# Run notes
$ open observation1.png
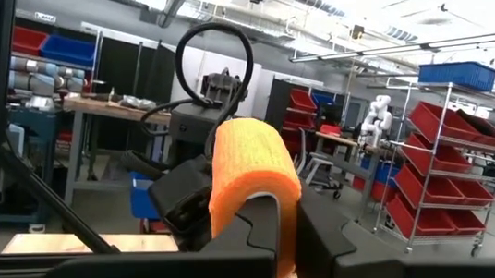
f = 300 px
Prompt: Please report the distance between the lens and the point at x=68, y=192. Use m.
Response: I'd estimate 2.18 m.

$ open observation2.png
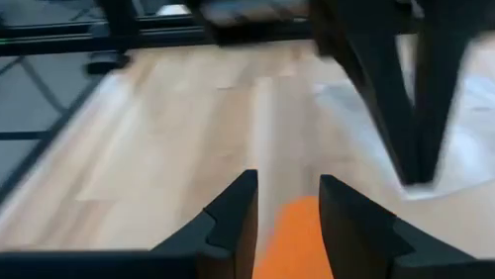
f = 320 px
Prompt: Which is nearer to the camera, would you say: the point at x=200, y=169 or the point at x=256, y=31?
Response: It's the point at x=256, y=31.

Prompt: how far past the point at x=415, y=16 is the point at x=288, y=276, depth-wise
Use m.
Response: Estimated 0.06 m.

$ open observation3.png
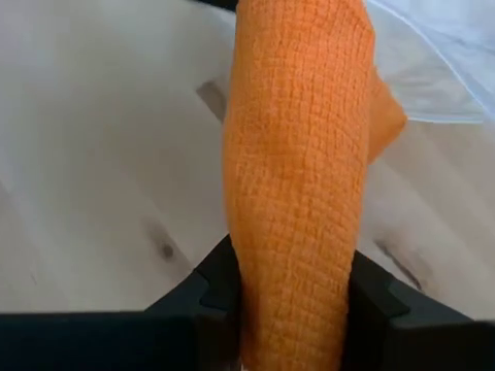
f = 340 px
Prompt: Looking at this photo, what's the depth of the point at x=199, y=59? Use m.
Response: Maybe 0.16 m.

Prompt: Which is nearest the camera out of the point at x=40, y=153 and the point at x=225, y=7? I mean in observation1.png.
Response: The nearer one is the point at x=40, y=153.

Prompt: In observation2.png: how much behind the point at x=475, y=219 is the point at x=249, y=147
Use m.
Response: Around 0.07 m deeper.

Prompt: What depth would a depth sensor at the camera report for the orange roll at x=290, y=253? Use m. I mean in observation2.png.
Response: It's about 0.18 m away.

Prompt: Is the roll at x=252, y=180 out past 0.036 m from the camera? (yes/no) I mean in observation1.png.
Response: yes

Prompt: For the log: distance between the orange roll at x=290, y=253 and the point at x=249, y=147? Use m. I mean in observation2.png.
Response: They're about 0.11 m apart.

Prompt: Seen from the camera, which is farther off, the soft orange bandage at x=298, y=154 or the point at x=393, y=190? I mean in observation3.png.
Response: The point at x=393, y=190 is further.

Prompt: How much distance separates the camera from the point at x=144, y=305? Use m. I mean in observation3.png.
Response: 0.12 m or so.

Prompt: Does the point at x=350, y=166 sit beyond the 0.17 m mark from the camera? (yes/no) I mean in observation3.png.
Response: no

